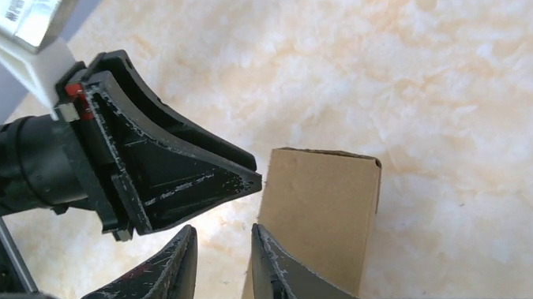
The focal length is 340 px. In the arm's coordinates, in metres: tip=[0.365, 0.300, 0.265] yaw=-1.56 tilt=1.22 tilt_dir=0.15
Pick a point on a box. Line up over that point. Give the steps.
Box: pixel (322, 182)
Spot straight below the gripper: (308, 271)
Offset right in the picture ≈ 0.039 m
Offset up in the picture ≈ 0.034 m
Picture right, in the arm's axes = (cos(yaw), sin(yaw)) = (cos(-1.56), sin(-1.56)) = (0.011, -1.000)
Picture up, in the arm's axes = (-sin(yaw), cos(yaw)) = (1.000, 0.011)
Move = offset right · picture right + offset up · picture up = 0.039 · (0.011, -1.000) + 0.034 · (1.000, 0.011) = (0.034, -0.039) m
Target = tip + move = (0.365, 0.300) + (0.034, -0.039) = (0.399, 0.261) m
Distance to move = √(0.034² + (-0.039)²) = 0.052 m
Already lined up (within 0.02 m)? 0.052 ≥ 0.02, so no
